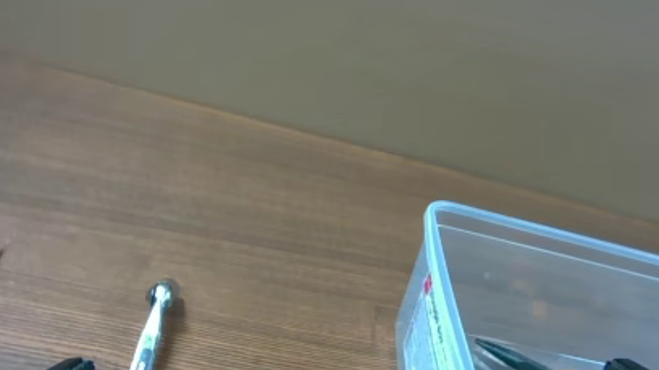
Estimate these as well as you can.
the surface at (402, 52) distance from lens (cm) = 57.4
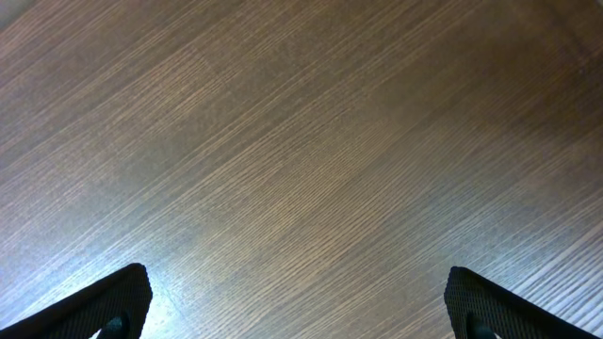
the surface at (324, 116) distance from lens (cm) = 28.9
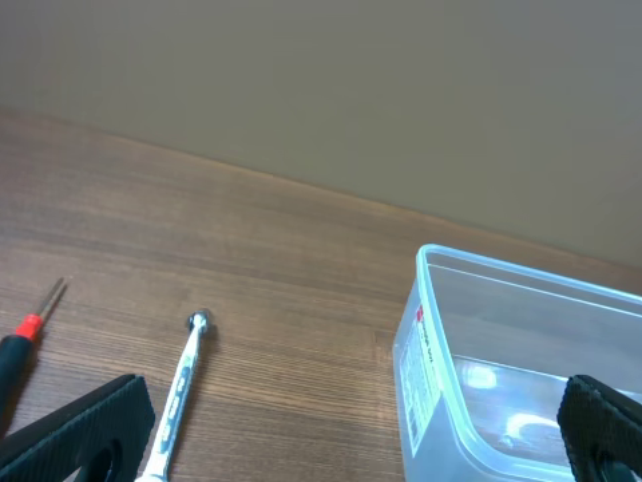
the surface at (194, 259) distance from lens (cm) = 41.1
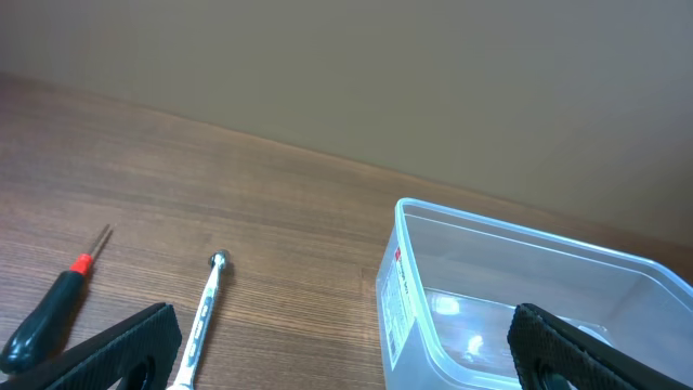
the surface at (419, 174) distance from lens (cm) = 64.3
